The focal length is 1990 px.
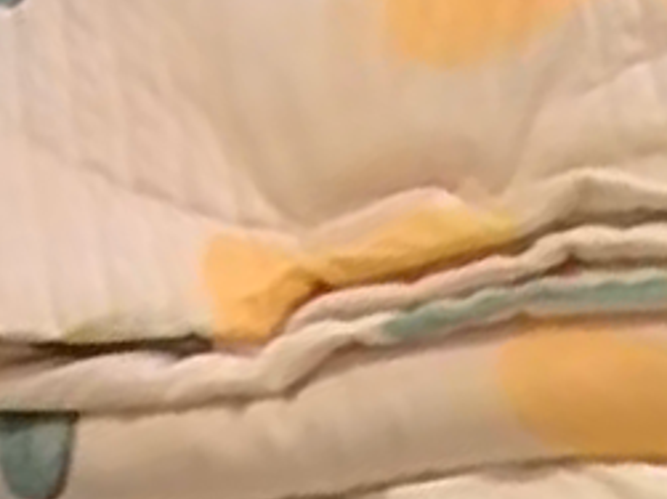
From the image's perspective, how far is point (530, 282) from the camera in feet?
2.657

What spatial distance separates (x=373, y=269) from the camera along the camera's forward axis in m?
0.827

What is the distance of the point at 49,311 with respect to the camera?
0.807 meters

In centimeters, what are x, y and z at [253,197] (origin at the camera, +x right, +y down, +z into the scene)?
(-3.5, -2.3, 88.0)

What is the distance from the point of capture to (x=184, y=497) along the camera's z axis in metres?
0.812

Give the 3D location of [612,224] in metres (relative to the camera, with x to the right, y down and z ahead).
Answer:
(0.115, -0.010, 0.816)

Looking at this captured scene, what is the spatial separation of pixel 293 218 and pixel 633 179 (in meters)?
0.154

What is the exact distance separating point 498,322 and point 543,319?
0.018m

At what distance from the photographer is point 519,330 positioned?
0.804m

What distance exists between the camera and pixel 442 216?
2.765 feet

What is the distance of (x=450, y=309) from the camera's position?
31.96 inches

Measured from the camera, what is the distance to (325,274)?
0.826m

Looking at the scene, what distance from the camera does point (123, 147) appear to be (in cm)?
88.5

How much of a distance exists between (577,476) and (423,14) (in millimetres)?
251

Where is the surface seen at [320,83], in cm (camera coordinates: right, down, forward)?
(-0.6, -7.5, 90.6)
